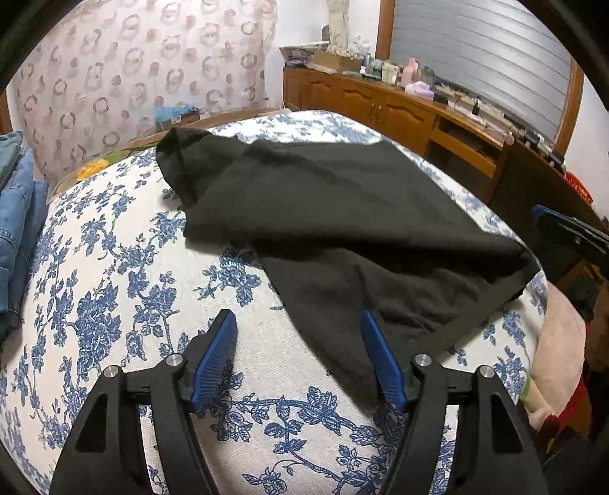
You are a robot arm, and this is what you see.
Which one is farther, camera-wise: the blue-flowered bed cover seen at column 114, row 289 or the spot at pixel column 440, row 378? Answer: blue-flowered bed cover seen at column 114, row 289
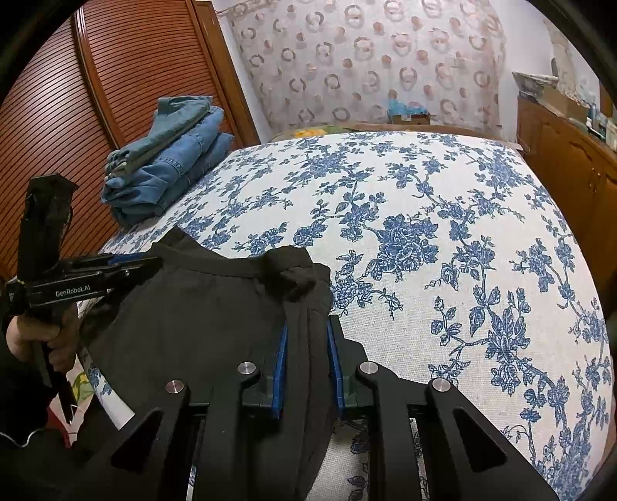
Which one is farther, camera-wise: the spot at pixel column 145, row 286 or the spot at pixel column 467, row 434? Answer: spot at pixel column 145, row 286
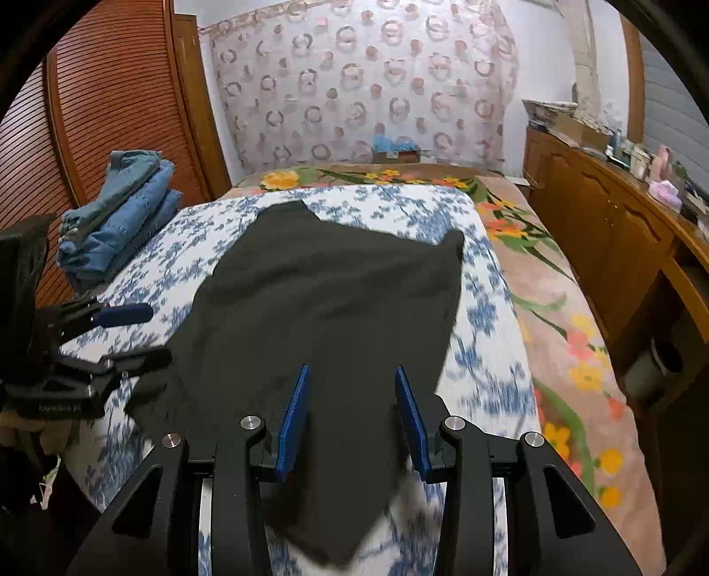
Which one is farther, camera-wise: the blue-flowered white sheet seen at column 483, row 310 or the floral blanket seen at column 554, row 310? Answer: floral blanket
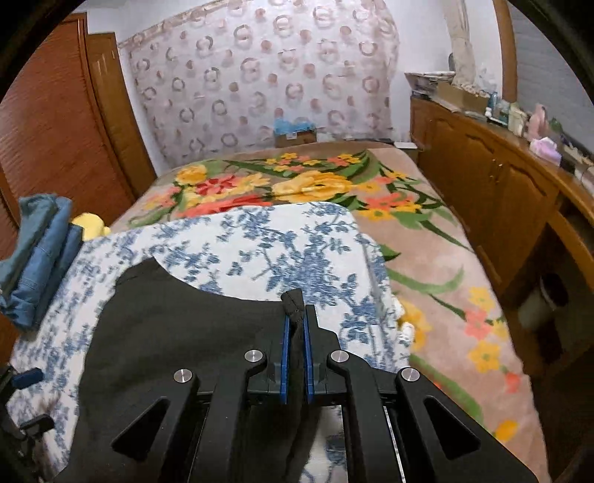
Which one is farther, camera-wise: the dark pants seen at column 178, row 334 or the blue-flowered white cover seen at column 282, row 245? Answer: blue-flowered white cover
